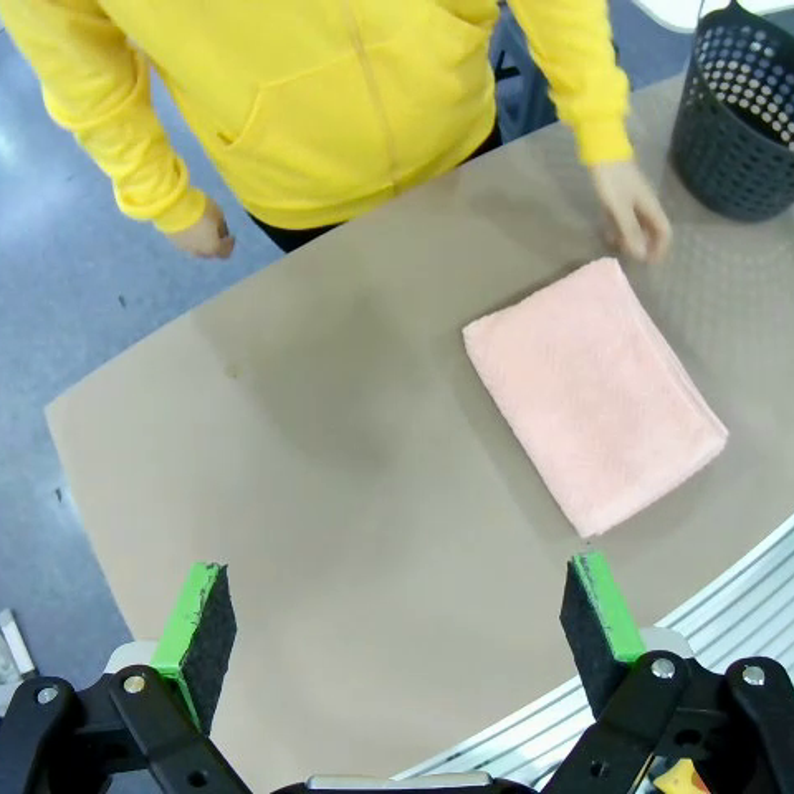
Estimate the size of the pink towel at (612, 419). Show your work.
Physical span ≈ 25.1 cm
Endpoints: (531, 294), (661, 496)
Span in pixels = sqrt((661 - 531)^2 + (496 - 294)^2) = 240 px
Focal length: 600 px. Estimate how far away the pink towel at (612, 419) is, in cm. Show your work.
Depth = focal length * physical span / span in pixels = 600 * 25.1 / 240 = 62.8 cm
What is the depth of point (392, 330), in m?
0.69
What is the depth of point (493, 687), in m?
0.59
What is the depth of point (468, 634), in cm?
61.0
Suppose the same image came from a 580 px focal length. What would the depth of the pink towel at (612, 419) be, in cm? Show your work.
Depth = focal length * physical span / span in pixels = 580 * 25.1 / 240 = 60.7 cm
